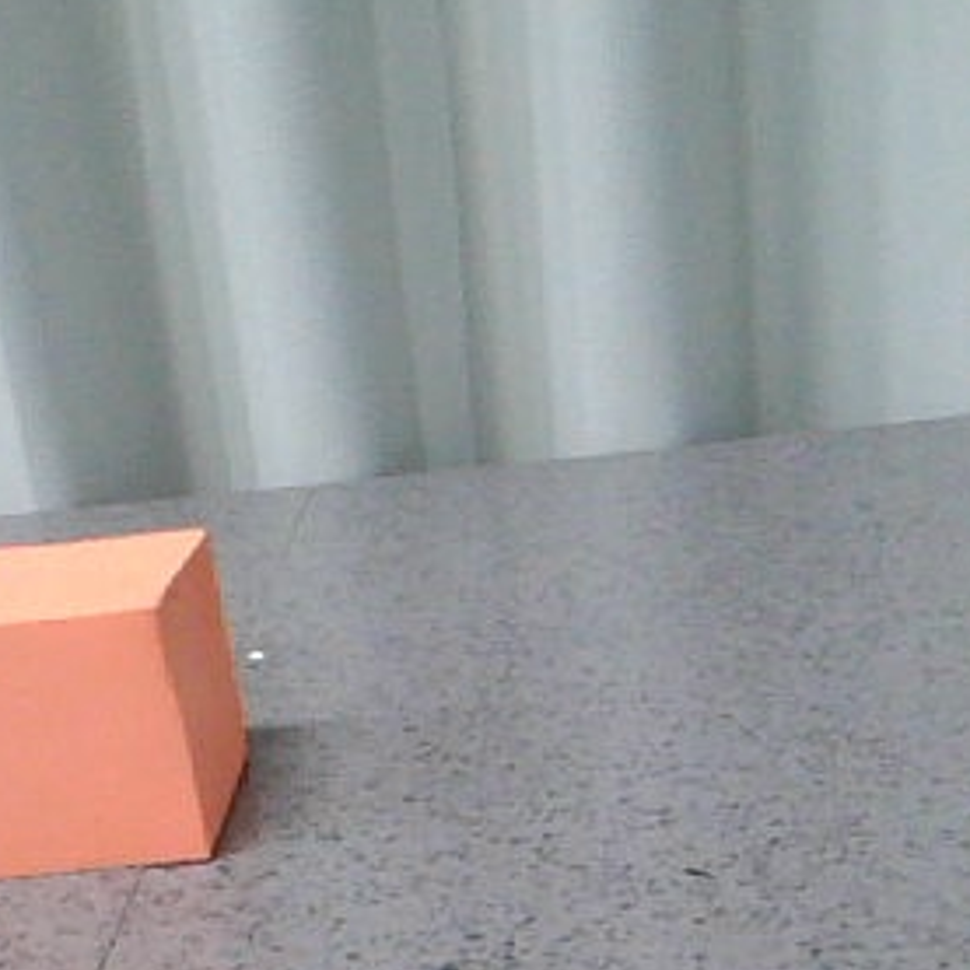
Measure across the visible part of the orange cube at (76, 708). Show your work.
True size ≈ 8.1 cm
Endpoints: (59, 544), (93, 868)
Size in the image = √((93 - 59)² + (868 - 544)²) = 326 px
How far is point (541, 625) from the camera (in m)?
0.51
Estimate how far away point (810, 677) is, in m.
0.45
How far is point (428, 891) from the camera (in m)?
0.37
